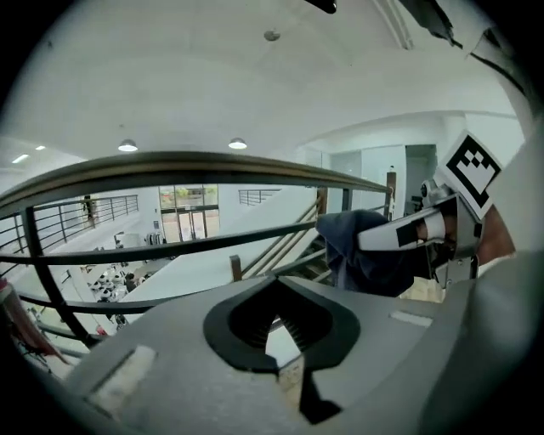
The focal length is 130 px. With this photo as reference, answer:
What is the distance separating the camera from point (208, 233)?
7.417m

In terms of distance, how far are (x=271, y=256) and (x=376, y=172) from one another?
11.919 feet

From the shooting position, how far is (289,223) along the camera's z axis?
93.46 inches

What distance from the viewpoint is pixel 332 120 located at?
2.064 metres

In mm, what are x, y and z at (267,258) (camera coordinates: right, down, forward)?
(-120, 775, 2196)

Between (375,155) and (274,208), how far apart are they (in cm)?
343.0

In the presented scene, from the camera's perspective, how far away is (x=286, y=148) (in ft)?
11.462

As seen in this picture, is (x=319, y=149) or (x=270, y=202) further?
(x=319, y=149)

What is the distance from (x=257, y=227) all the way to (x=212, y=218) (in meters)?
6.440

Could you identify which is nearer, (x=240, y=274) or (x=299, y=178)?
(x=299, y=178)

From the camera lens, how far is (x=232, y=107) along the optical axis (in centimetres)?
299.5

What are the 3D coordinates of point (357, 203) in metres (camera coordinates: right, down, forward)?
(2.653, -0.363, 3.682)

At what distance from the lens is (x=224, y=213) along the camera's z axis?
7.698 metres

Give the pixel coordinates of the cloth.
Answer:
[359, 254]

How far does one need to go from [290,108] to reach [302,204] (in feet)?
8.911

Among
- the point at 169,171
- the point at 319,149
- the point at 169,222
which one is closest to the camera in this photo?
the point at 169,171

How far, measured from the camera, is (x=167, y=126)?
3.079 meters

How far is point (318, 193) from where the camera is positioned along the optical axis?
2.680 meters
